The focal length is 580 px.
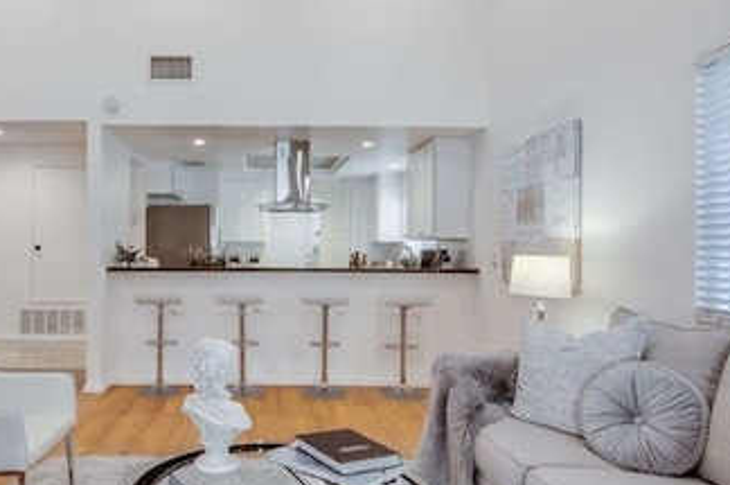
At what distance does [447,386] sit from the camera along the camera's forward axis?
275cm

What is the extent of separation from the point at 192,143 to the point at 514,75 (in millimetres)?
2924

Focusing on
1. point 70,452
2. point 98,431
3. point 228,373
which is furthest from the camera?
point 98,431

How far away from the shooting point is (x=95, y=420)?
3.87 meters

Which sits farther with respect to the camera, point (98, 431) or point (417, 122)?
point (417, 122)

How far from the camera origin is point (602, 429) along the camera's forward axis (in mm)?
2260

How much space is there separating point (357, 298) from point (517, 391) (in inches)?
109

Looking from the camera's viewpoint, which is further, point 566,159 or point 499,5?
point 499,5

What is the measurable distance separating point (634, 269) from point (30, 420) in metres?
3.11

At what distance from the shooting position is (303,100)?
503cm

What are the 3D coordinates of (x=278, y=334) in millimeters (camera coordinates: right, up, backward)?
(-821, -839, -5208)

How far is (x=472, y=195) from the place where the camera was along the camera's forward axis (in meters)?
5.57

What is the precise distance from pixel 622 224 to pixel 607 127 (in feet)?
1.90

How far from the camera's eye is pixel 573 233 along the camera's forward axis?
3.88m

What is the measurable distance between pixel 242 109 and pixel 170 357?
2.28m

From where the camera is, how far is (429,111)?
5232 mm

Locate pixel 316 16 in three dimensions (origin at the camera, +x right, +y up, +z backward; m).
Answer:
(-0.47, 1.94, -5.10)

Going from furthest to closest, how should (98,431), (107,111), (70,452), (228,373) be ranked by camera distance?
(107,111), (98,431), (70,452), (228,373)

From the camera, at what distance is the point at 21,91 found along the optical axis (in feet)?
14.9

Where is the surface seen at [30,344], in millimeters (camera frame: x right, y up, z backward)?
(-3883, -1177, -6151)

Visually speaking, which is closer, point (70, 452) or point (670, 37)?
point (70, 452)

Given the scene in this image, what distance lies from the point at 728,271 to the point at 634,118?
3.28 feet

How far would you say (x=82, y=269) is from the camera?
21.0ft
